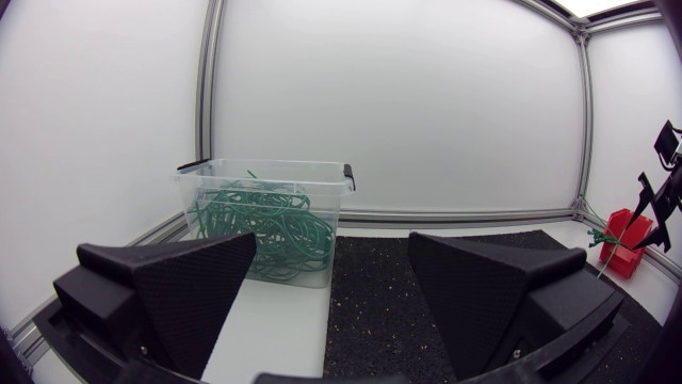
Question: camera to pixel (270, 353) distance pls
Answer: The camera is 21.3 cm from pixel (270, 353).

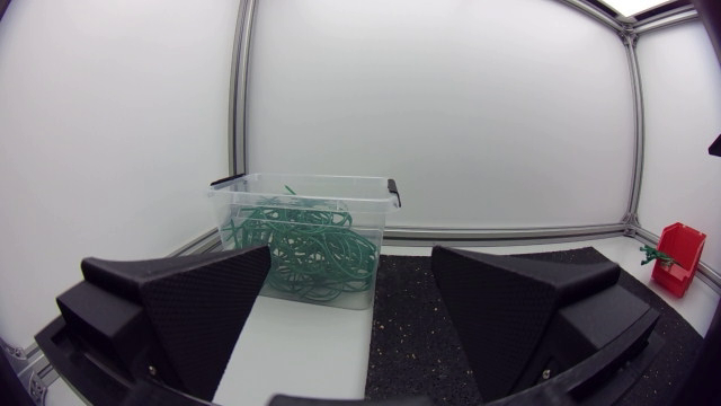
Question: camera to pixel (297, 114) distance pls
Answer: The camera is 62.4 cm from pixel (297, 114).

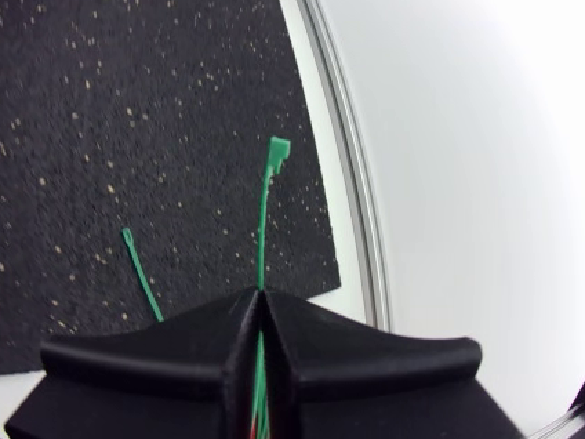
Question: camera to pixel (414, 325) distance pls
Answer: The camera is 54.0 cm from pixel (414, 325).

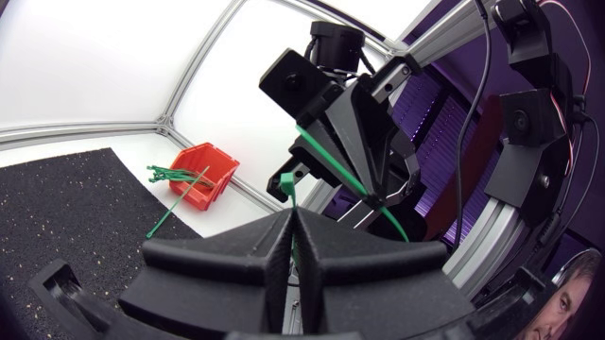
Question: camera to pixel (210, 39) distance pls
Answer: The camera is 75.5 cm from pixel (210, 39).

